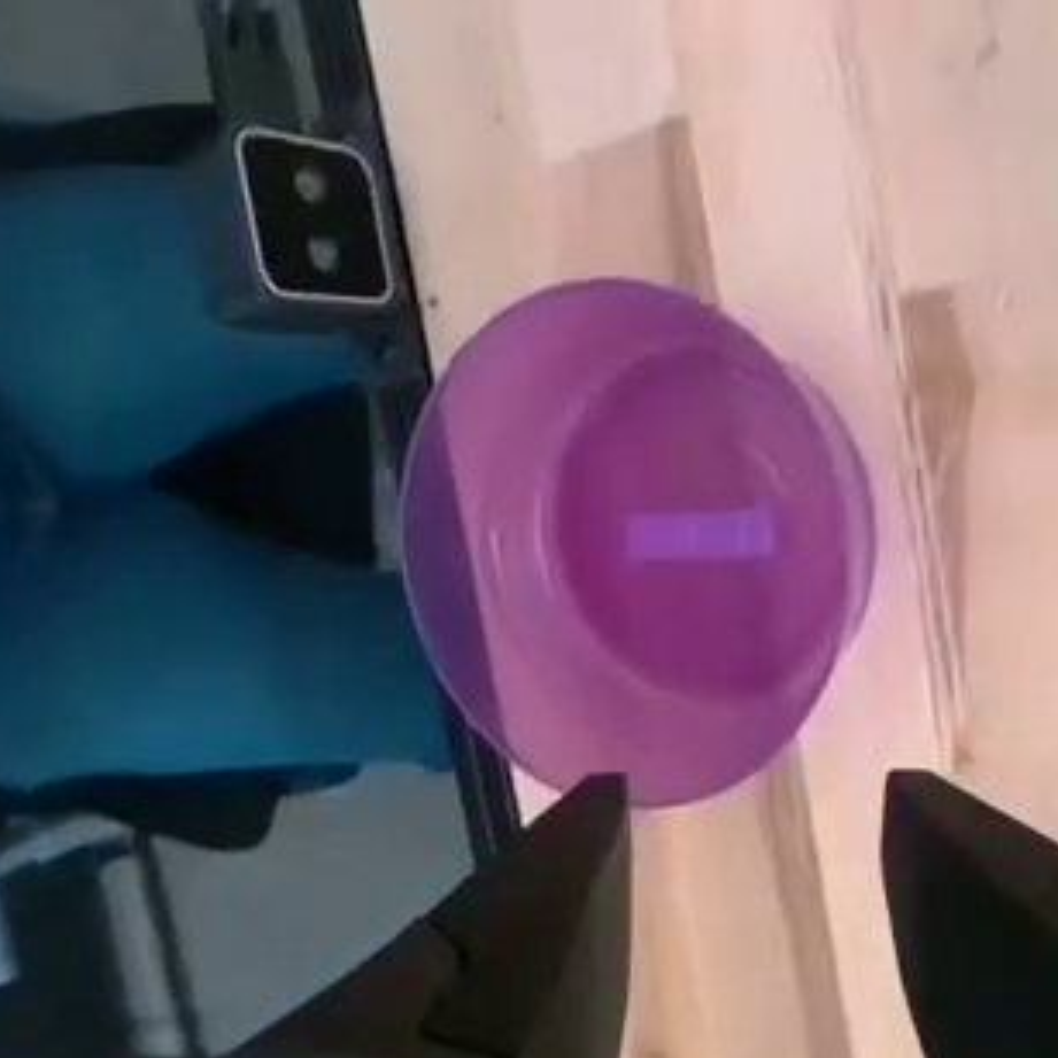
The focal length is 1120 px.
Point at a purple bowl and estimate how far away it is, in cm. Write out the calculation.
Location: (642, 546)
Opposite edges: (515, 758), (739, 327)
Size in pixels = √((739 - 515)² + (758 - 327)²) = 486 px
True size ≈ 12.6 cm
Distance from the camera = focal length × true size / size in pixels = 1120 × 12.6 / 486 = 29.0 cm
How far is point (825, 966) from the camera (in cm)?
29.7
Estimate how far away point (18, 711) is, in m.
0.72
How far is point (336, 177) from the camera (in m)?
0.30
